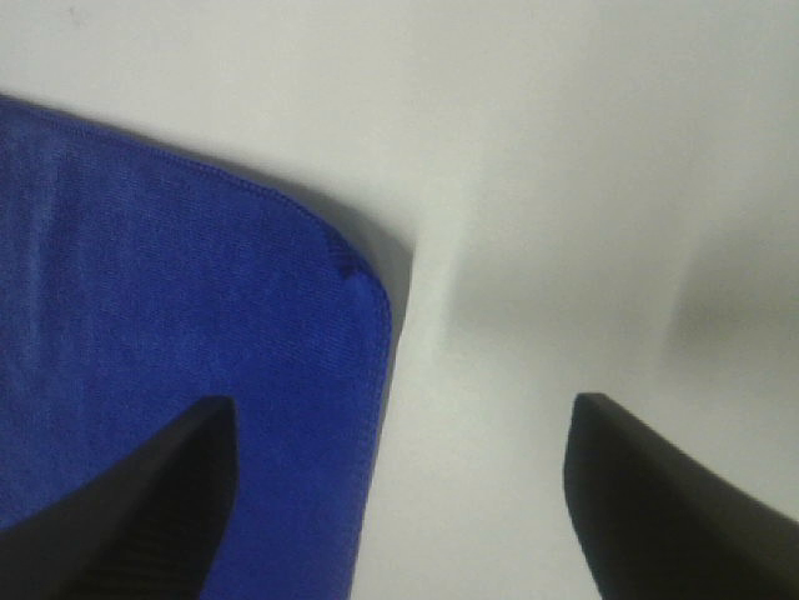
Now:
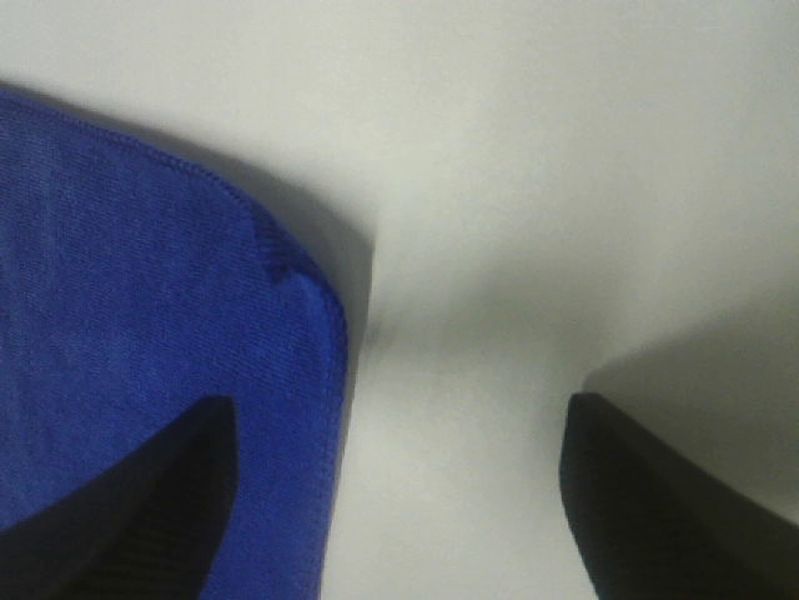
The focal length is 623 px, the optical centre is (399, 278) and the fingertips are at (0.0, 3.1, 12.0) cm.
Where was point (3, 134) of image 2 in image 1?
[91, 163]
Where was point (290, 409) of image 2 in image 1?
[339, 388]
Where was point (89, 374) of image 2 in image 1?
[156, 368]
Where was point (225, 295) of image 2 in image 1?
[286, 296]
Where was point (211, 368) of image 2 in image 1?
[271, 356]
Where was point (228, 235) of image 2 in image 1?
[292, 246]
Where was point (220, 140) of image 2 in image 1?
[287, 170]
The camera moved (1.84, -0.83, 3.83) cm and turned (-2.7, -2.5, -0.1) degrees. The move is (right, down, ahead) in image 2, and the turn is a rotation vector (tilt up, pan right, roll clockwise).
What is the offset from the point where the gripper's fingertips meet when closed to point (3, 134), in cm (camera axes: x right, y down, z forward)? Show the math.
In image 1: (91, 163)
Lens distortion: small
With the camera's turn undone = (91, 163) rotated by (2.7, 2.5, 0.1) degrees = (122, 135)
Parallax in x = 122 - 3 = 119 px
Pixels from centre = 122 - 399 = -277 px
Depth = (focal length · move right - pixels from centre · move ahead) / parallax = (623 · 1.84 - (-277) · 3.83) / 119 = (1146.32 - (-1060.91)) / 119 = 2207.23 / 119 = 18.5 cm
Right of the camera ≈ -11.6 cm
Down from the camera ≈ -4.2 cm
From the fingertips = (right, down, depth) - fingertips = (-11.6, -4.2, 18.5) - (0.0, 3.1, 12.0) = (-11.6, -7.3, 6.5) cm
Would closing now pinch that exact spot? no
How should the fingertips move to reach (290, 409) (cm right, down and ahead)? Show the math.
In image 1: (339, 388)
Lens distortion: small
With the camera's turn undone = (339, 388) rotated by (2.7, 2.5, 0.1) degrees = (367, 358)
Parallax in x = 367 - 290 = 77 px
Pixels from centre = 367 - 399 = -32 px
Depth = (focal length · move right - pixels from centre · move ahead) / parallax = (623 · 1.84 - (-32) · 3.83) / 77 = (1146.32 - (-122.56)) / 77 = 1268.88 / 77 = 16.5 cm
Right of the camera = (x - centre x) · depth / focal length = (290 - 399) · 16.5 / 623 = -2.9 cm
Down from the camera = (y - centre y) · depth / focal length = (409 - 278) · 16.5 / 623 = 3.5 cm
From the fingertips = (right, down, depth) - fingertips = (-2.9, 3.5, 16.5) - (0.0, 3.1, 12.0) = (-2.9, 0.4, 4.5) cm
Would closing now pinch that exact spot? no
